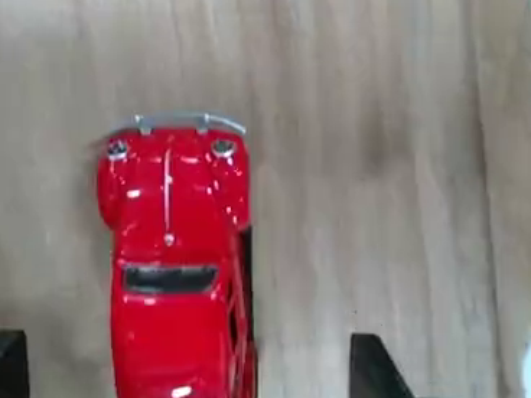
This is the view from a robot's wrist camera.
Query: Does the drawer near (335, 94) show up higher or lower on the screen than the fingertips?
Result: Higher.
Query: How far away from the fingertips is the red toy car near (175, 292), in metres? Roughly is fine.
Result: 0.02 metres.
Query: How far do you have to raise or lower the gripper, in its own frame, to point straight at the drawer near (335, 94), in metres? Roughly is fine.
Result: 0.07 metres up.
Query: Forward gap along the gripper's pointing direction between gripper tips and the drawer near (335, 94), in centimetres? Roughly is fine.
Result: 2 centimetres.
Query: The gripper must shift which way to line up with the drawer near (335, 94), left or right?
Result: Right.
